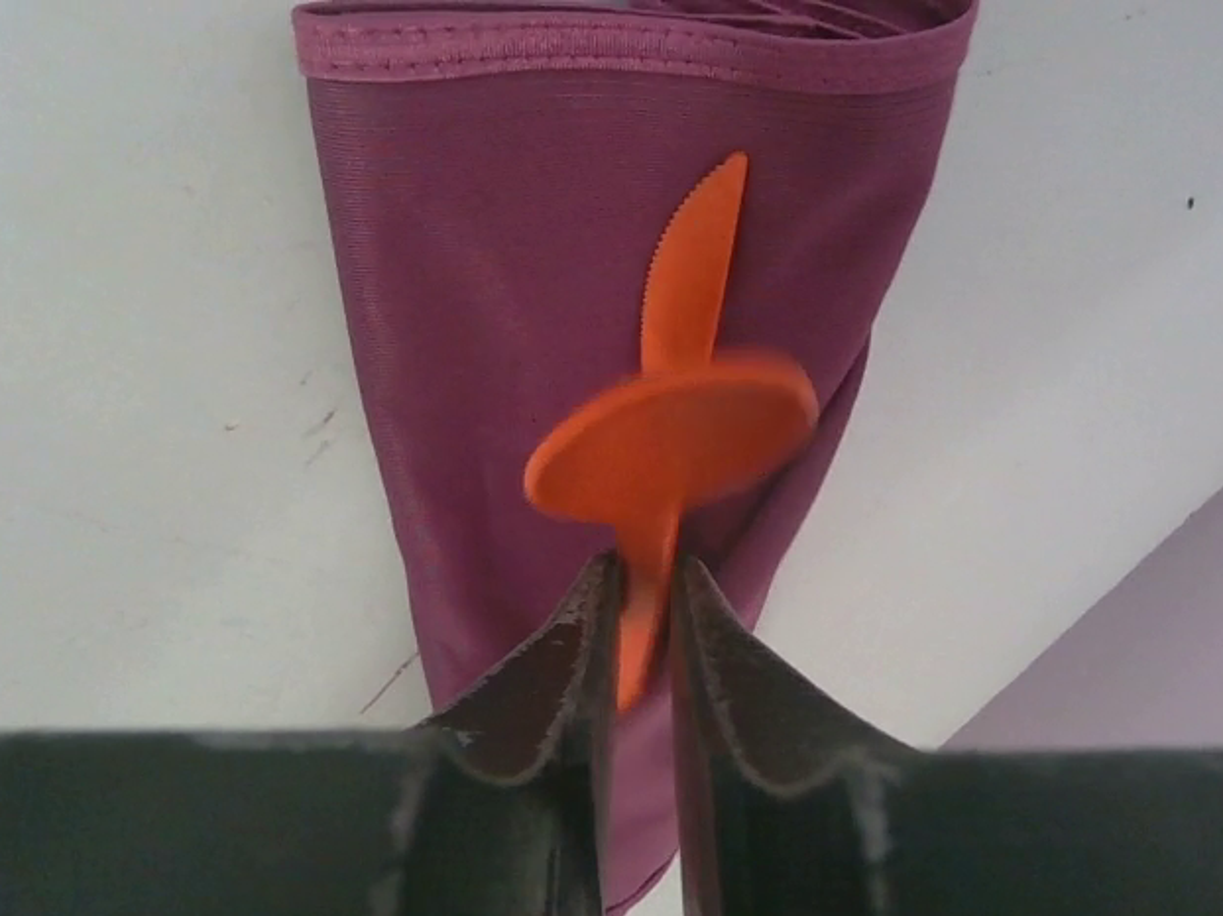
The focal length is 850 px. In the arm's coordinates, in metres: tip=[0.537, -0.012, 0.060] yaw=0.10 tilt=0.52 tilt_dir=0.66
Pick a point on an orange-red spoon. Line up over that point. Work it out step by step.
Orange-red spoon: at (691, 431)
Where the gripper would land: (604, 511)
Gap right in the image ~ 0.018 m
Gap up in the image ~ 0.015 m
Image right, in the arm's axes = (cos(yaw), sin(yaw)) = (cos(0.10), sin(0.10)) = (0.995, 0.100)
Image up, in the arm's axes = (-sin(yaw), cos(yaw)) = (-0.100, 0.995)
Move = gap right * image right + gap up * image up = 0.018 * (0.995, 0.100) + 0.015 * (-0.100, 0.995) = (0.016, 0.017) m
Goal = tip + move = (0.537, -0.012) + (0.016, 0.017) = (0.553, 0.005) m
Distance to move = sqrt(0.016**2 + 0.017**2) = 0.023 m
Lined up to begin with (within 0.02 m)? 0.023 >= 0.02, so no
